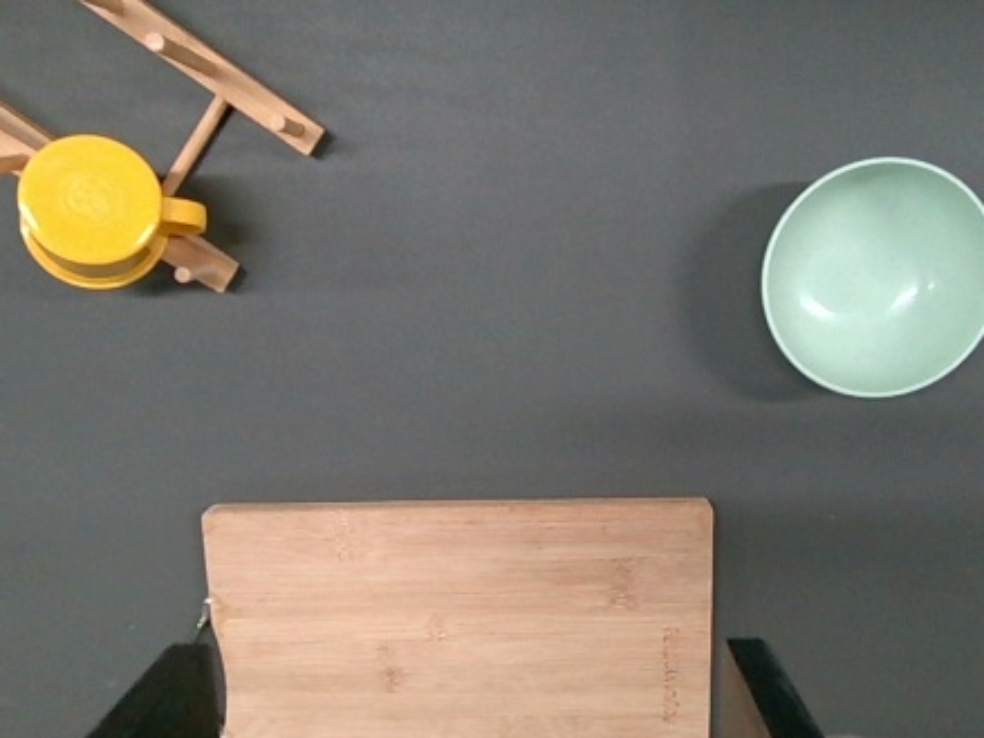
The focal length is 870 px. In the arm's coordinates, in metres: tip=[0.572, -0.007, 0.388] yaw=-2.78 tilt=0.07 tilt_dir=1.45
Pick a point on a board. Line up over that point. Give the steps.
Board: pixel (447, 667)
Spot straight below the gripper: (531, 371)
Offset right in the image ≈ -0.060 m
Offset up in the image ≈ -0.196 m
Image right, in the arm's axes = (cos(yaw), sin(yaw)) = (cos(-2.78), sin(-2.78)) = (-0.935, -0.354)
Image up, in the arm's axes = (-sin(yaw), cos(yaw)) = (0.354, -0.935)
Move = offset right × image right + offset up × image up = -0.060 × (-0.935, -0.354) + (-0.196) × (0.354, -0.935) = (-0.013, 0.205) m
New position = tip + move = (0.572, -0.007) + (-0.013, 0.205) = (0.559, 0.198) m
Length of the move = √((-0.013)² + 0.205²) = 0.205 m
Lined up before the move (within 0.02 m)? 0.205 ≥ 0.02, so no
